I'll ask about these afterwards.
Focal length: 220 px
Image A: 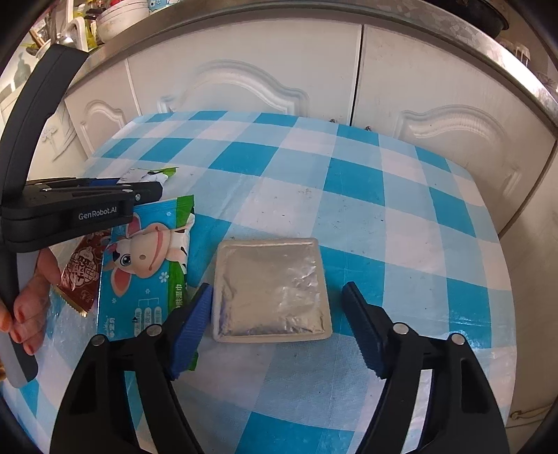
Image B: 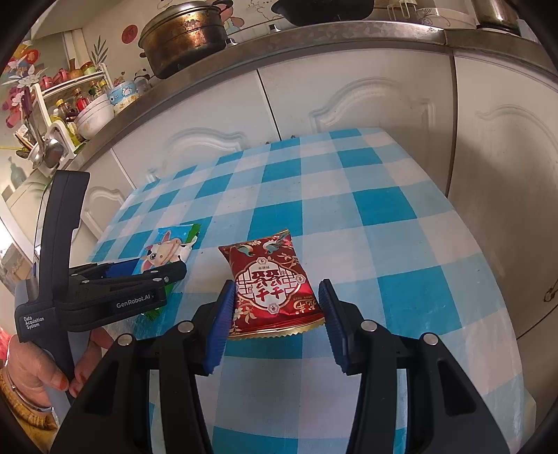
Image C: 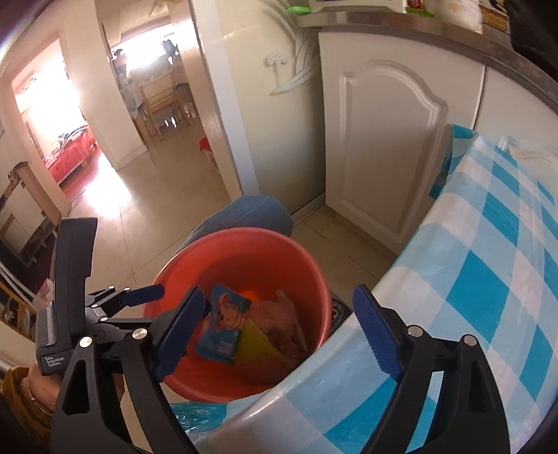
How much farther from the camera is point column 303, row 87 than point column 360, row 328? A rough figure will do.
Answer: about 435 mm
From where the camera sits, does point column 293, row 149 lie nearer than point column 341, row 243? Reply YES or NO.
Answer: YES
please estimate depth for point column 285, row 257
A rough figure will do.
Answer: about 272 mm
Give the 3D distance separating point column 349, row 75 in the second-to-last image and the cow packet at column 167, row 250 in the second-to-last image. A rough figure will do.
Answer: about 405 mm
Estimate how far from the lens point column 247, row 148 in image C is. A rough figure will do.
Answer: about 542 mm
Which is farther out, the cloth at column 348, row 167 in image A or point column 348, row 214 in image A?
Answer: the cloth at column 348, row 167 in image A
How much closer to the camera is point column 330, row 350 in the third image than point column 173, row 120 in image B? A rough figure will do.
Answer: 262 mm
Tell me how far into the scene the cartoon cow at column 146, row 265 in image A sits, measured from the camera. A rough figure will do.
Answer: about 115 mm
